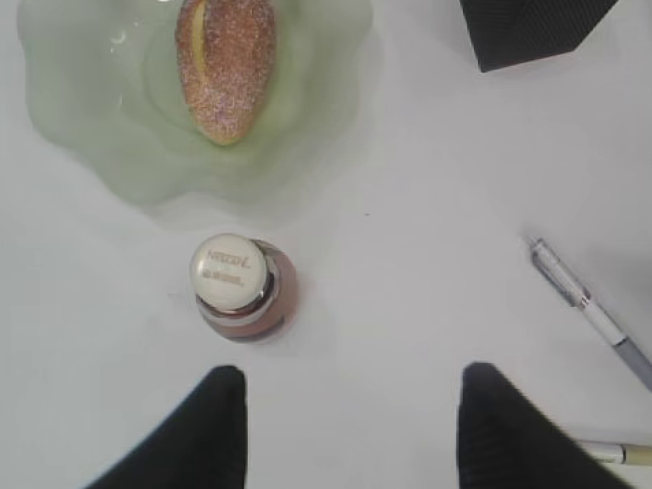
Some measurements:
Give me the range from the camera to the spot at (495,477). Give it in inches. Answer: 3.8 in
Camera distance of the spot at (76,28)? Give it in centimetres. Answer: 44.6 cm
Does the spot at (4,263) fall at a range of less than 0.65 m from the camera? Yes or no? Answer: yes
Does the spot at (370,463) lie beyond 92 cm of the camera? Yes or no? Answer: no
